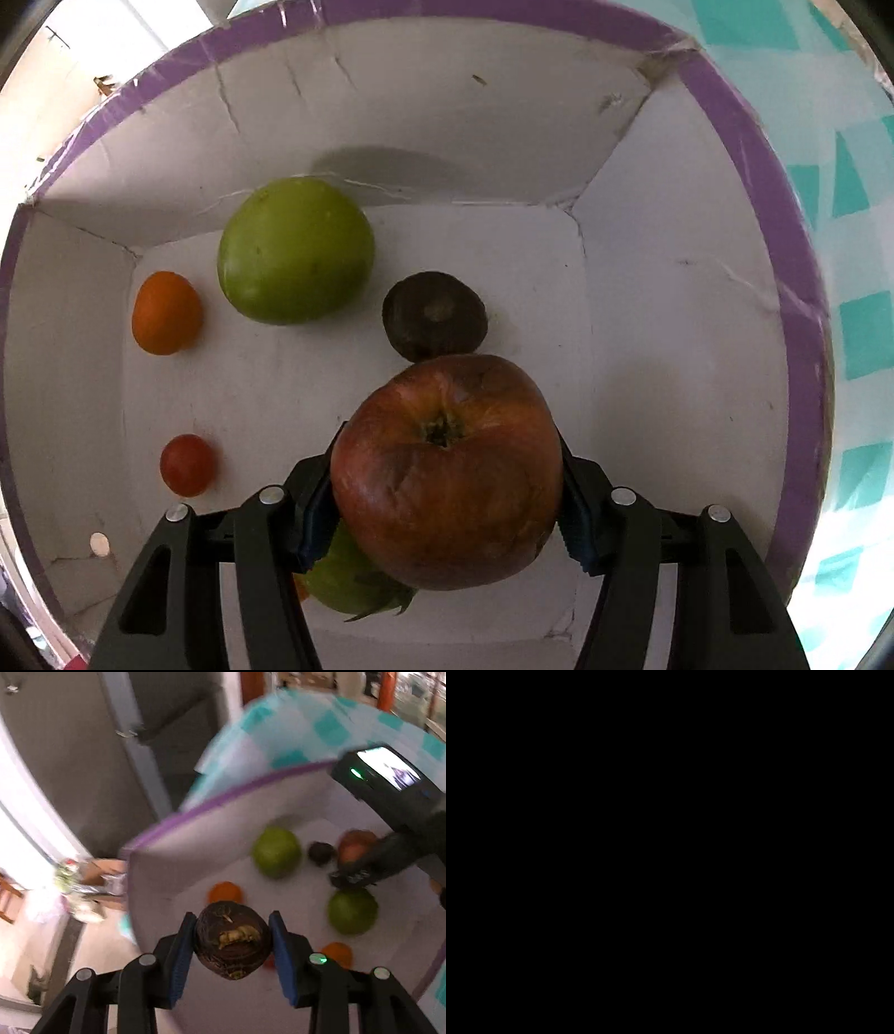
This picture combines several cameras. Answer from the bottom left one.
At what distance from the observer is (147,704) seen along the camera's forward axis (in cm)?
40.4

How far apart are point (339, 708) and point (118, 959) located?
4.054 feet

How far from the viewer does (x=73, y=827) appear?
85.7 cm

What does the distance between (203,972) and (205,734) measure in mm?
831

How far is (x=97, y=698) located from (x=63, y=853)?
952 millimetres

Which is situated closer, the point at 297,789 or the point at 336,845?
the point at 297,789

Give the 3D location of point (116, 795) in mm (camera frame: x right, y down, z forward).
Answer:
(-335, -183, 623)

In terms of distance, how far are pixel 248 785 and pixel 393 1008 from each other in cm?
23.7

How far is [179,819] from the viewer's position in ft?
0.708

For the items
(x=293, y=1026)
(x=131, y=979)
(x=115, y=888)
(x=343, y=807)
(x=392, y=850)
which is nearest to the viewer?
(x=131, y=979)

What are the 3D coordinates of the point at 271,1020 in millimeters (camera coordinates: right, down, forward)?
(50, 178, 180)

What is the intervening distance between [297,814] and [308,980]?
0.273 meters

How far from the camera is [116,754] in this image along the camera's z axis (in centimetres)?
48.8

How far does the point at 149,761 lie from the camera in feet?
1.607

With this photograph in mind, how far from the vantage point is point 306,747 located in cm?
27.8

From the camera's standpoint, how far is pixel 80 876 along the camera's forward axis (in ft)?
3.111

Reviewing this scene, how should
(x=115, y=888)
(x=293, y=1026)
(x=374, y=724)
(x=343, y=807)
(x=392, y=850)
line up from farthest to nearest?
(x=115, y=888) → (x=374, y=724) → (x=343, y=807) → (x=293, y=1026) → (x=392, y=850)

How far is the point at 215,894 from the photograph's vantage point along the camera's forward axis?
248mm

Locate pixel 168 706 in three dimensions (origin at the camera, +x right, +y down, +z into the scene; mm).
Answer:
(-151, -396, 488)

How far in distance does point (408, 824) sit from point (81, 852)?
1248 mm

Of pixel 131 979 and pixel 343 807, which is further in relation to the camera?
pixel 343 807

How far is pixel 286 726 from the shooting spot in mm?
260

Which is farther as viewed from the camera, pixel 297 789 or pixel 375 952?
pixel 297 789
